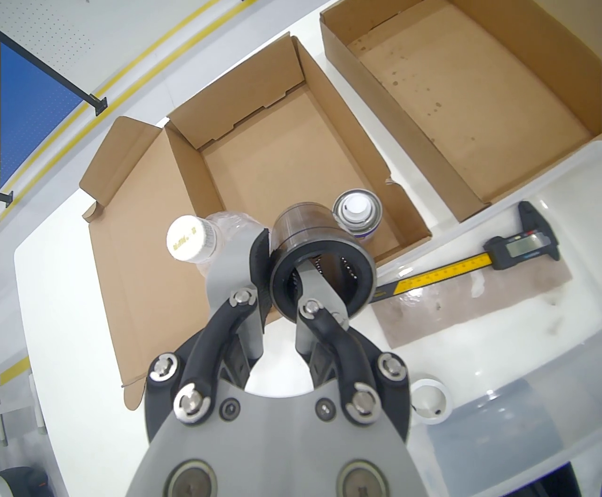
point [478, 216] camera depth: 0.175 meters.
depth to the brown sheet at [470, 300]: 0.245 meters.
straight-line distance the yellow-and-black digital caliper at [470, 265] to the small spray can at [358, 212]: 0.167 meters.
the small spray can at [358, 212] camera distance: 0.181 meters.
